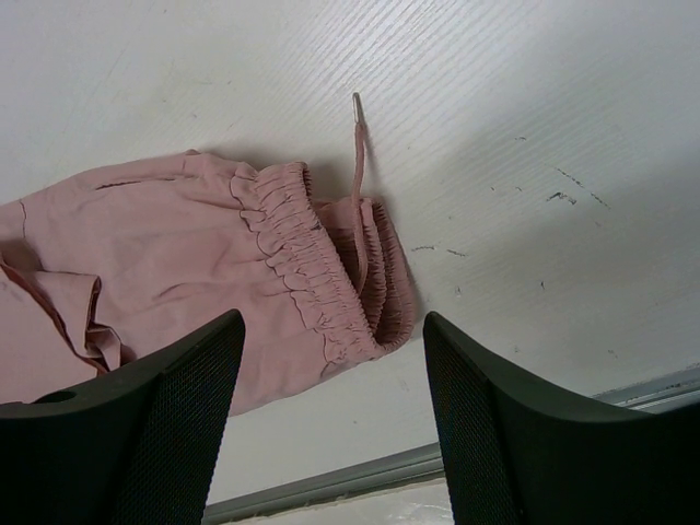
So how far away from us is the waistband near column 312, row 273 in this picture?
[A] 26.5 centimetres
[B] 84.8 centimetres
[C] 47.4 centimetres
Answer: A
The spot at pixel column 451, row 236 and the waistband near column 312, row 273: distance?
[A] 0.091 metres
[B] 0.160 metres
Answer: A
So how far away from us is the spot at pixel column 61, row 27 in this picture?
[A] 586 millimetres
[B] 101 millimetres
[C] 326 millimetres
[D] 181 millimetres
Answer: C
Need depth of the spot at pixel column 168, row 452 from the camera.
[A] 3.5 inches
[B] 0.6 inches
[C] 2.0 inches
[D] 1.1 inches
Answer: A
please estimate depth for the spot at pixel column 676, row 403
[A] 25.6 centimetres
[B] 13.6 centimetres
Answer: A
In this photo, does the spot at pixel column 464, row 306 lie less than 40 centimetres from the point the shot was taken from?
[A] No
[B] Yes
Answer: B
